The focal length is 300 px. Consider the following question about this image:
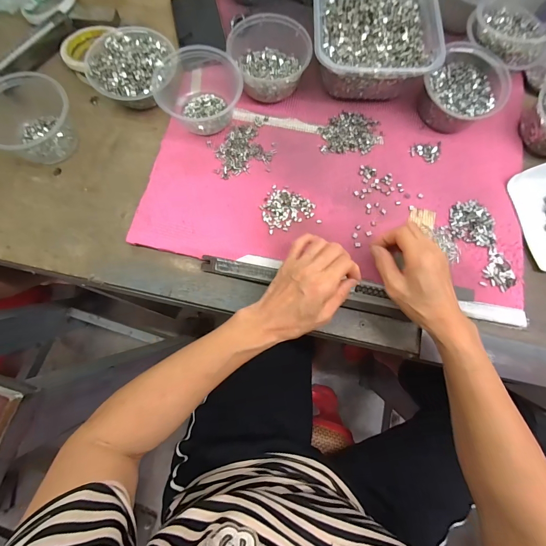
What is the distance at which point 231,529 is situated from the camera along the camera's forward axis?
0.234 metres

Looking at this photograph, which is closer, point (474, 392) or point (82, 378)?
point (474, 392)

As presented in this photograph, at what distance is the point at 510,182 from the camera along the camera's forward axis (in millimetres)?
437

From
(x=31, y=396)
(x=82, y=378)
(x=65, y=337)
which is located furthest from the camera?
(x=65, y=337)

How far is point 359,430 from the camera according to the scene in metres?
1.025

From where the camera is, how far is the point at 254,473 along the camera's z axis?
0.406m

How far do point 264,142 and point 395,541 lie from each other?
476 mm

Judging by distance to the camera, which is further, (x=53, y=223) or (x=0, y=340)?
(x=0, y=340)

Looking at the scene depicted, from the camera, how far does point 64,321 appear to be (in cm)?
94.7

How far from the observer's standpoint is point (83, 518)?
0.215 meters

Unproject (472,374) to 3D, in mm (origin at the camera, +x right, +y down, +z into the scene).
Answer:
(199, 101, 304)

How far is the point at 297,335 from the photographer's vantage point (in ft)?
1.068

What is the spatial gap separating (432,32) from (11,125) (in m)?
0.595

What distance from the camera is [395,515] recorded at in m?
0.492

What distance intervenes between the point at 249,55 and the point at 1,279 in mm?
656

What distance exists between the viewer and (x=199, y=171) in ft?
1.409

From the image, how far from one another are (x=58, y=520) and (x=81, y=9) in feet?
2.166

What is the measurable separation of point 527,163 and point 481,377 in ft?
1.240

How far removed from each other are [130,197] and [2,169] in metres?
0.175

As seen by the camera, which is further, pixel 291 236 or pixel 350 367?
pixel 350 367

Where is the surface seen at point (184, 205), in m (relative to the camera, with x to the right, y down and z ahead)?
(-0.121, -0.091, 0.415)

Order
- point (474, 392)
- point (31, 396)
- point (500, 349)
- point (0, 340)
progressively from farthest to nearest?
point (0, 340)
point (31, 396)
point (500, 349)
point (474, 392)

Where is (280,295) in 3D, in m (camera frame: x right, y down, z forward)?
(0.008, 0.024, 0.326)
